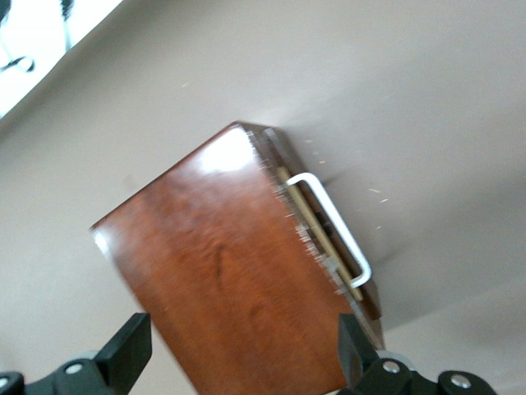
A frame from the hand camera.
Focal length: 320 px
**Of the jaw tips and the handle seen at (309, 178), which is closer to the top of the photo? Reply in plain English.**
The handle seen at (309, 178) is closer to the top edge than the jaw tips.

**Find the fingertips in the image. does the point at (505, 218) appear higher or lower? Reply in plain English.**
In the image, the point at (505, 218) appears higher than the fingertips.

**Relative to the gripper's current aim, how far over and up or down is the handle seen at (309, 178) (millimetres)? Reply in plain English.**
The move is 65 millimeters right and 69 millimeters up.

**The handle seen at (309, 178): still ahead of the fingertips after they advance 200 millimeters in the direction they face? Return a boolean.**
true

